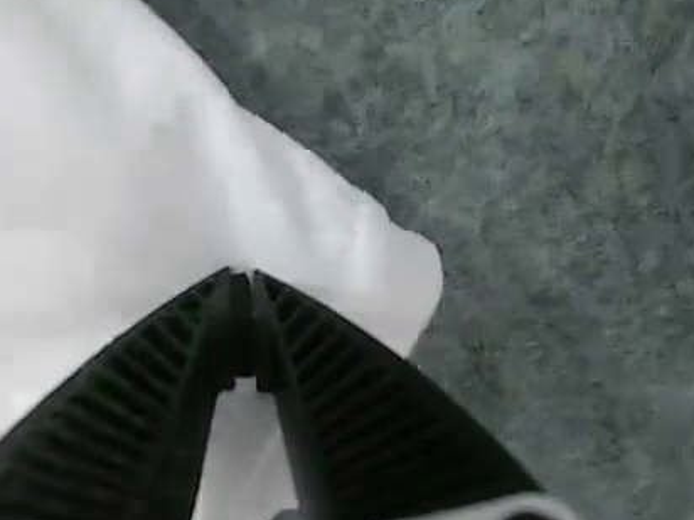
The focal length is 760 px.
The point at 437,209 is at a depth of 0.138 m.
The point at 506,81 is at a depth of 0.131 m.
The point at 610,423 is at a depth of 0.165 m.
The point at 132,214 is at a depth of 0.124 m.
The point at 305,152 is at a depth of 0.128 m.
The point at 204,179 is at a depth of 0.125 m.
